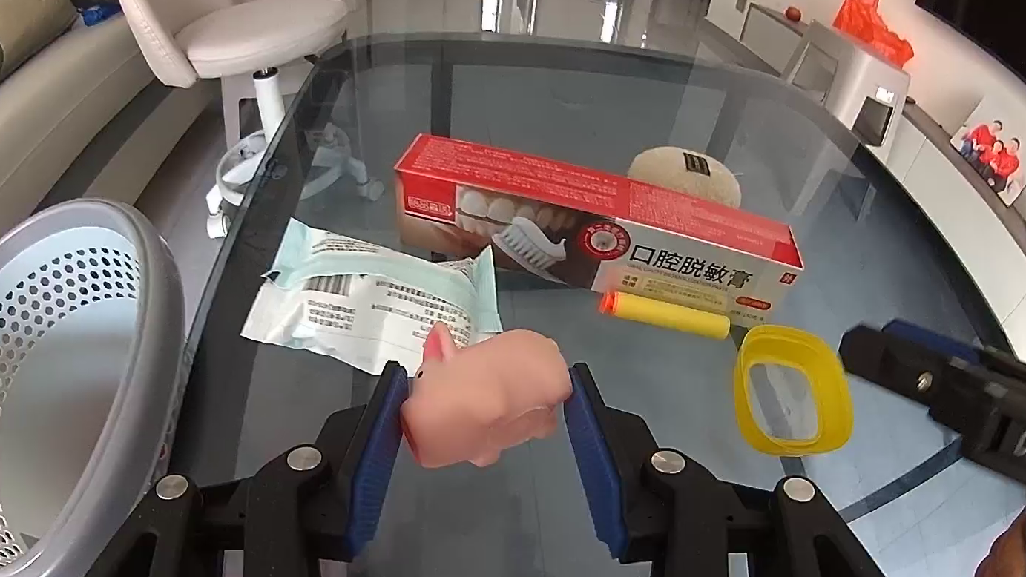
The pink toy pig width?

3.5 cm.

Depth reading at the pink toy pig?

10.1 cm.

